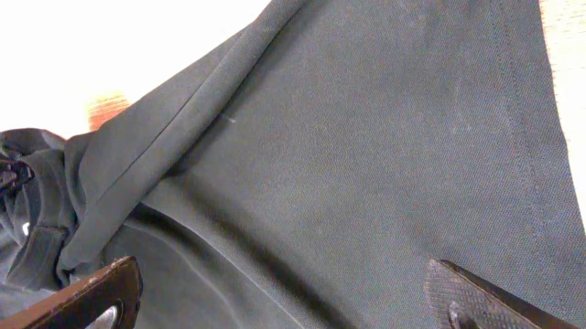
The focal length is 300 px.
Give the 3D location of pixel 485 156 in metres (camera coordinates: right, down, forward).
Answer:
(0.098, -0.004, 0.148)

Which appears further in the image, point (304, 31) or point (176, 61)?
point (176, 61)

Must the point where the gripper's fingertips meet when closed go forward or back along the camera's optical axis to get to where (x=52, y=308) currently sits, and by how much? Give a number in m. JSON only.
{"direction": "back", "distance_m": 0.034}

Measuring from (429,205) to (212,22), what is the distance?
0.637 feet

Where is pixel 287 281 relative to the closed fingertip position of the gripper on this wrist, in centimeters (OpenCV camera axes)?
(-0.1, 4.3, 10.1)

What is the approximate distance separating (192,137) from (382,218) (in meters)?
0.15

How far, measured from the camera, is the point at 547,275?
0.452 ft

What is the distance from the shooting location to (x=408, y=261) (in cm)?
16.4

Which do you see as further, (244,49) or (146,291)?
(146,291)

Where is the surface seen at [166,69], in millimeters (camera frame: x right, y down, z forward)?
(-101, -77, 241)

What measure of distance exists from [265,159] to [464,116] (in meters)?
0.12

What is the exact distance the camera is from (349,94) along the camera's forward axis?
6.97 inches

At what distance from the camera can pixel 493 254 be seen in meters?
0.15

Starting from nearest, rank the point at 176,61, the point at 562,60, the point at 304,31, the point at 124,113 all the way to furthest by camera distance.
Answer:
the point at 562,60
the point at 304,31
the point at 176,61
the point at 124,113

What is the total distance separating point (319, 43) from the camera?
0.18m

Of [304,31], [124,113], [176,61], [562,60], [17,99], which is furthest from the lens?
[17,99]

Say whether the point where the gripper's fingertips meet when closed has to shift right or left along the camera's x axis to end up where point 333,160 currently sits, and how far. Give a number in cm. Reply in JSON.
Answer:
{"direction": "right", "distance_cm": 2.7}

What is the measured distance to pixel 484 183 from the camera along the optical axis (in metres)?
0.15

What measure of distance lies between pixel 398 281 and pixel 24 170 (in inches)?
12.85

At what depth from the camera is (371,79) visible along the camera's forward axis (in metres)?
0.17

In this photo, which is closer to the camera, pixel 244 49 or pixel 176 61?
pixel 244 49

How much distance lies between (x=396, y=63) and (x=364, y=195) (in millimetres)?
77

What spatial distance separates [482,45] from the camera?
148 millimetres

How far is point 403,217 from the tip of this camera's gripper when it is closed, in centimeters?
9.4

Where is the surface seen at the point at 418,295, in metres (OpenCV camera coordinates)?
(0.071, 0.072, 0.162)

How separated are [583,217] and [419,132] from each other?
7.9cm

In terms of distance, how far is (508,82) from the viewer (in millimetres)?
143
